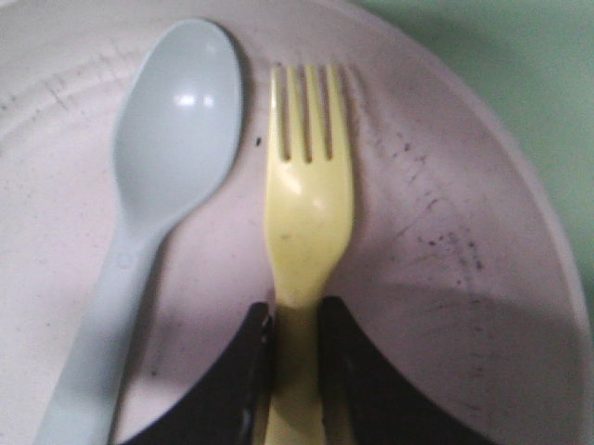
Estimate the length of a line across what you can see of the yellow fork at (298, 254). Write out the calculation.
True size: about 1.9 cm
Opposite edges: (268, 254), (342, 254)
Size in the image = 342 - 268 = 74 px
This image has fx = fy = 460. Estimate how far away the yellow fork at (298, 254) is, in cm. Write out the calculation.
Depth = focal length * true size / size in the image = 460 * 1.9 / 74 = 11.8 cm
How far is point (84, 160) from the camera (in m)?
0.13
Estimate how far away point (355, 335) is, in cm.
9.3
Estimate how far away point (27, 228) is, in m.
0.13
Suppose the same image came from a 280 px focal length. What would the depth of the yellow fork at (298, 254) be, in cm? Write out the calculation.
Depth = focal length * true size / size in the image = 280 * 1.9 / 74 = 7.2 cm
